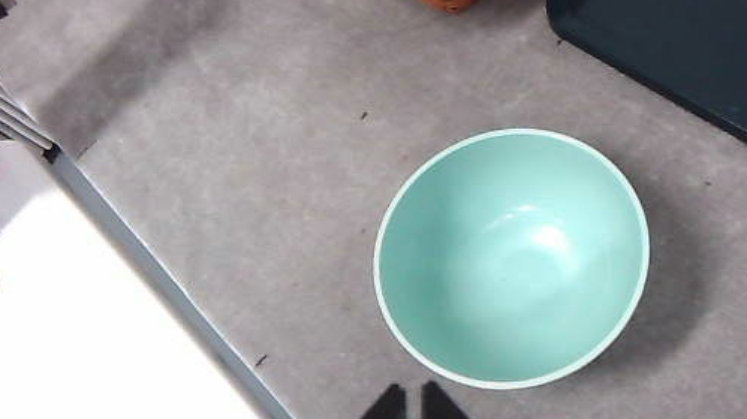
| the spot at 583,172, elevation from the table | 30 millimetres |
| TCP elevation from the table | 207 millimetres |
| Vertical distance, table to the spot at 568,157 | 35 millimetres |
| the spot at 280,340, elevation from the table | 0 millimetres |
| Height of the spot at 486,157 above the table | 33 millimetres |
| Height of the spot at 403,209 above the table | 38 millimetres |
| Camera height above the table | 326 millimetres |
